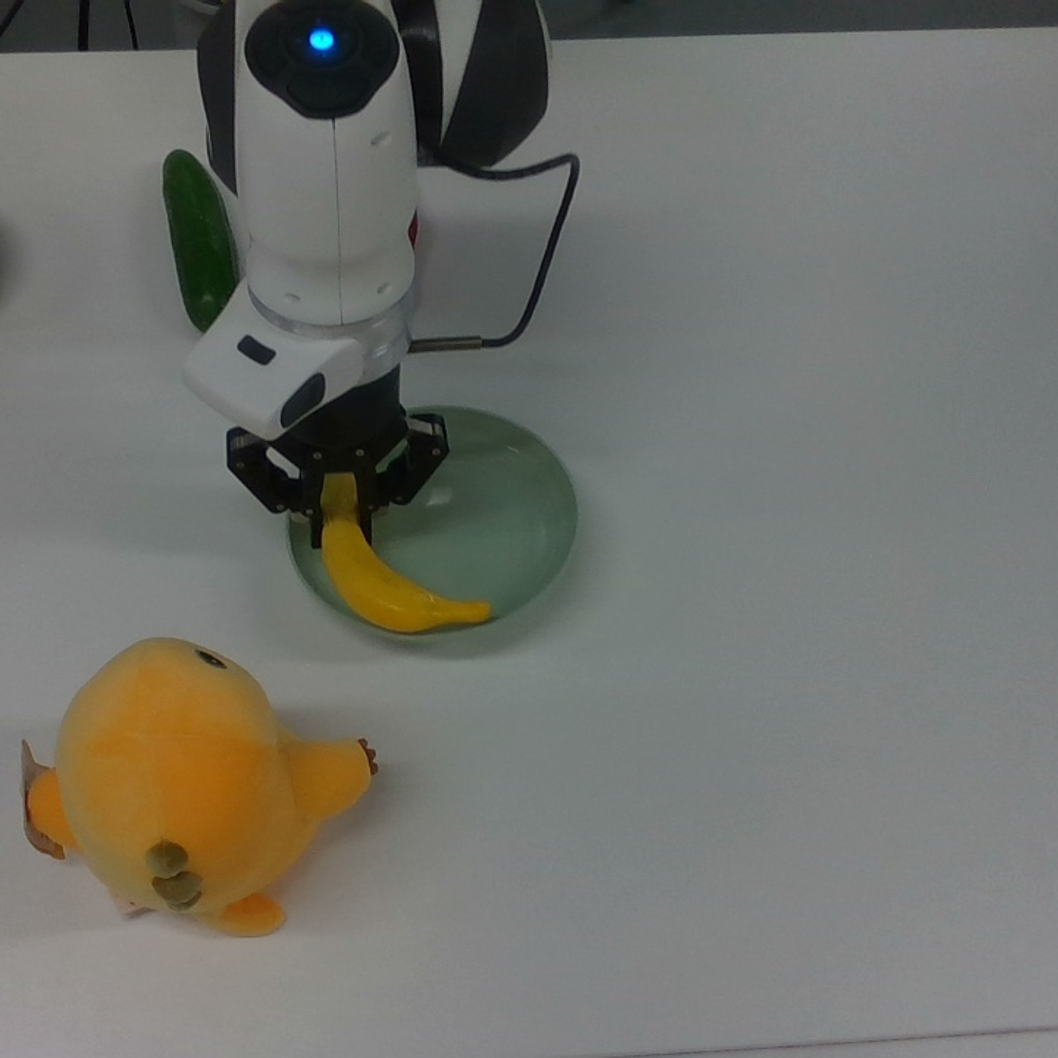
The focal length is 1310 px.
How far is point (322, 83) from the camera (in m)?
0.57
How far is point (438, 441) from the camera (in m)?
0.78
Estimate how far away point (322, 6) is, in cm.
58.7
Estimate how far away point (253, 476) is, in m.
0.79
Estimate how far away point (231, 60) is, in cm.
64.0
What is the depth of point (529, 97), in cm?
66.9
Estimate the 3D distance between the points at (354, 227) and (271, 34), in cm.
9.1
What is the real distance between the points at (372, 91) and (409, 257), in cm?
11.0
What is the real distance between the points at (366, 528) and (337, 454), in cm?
7.6
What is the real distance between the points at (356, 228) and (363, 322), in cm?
6.1
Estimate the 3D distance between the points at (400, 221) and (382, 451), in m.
0.19
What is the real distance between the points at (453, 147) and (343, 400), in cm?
14.4
